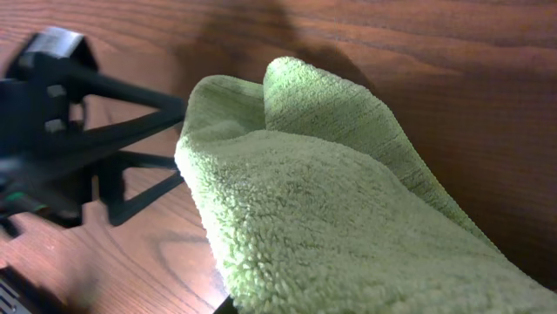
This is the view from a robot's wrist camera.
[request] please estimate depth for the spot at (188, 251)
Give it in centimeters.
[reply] 30.3 centimeters from the camera.
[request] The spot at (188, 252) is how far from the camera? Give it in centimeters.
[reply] Roughly 30.3 centimeters from the viewpoint.
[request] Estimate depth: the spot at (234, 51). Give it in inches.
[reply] Somewhere near 10.8 inches.
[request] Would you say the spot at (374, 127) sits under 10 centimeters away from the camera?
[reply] Nope
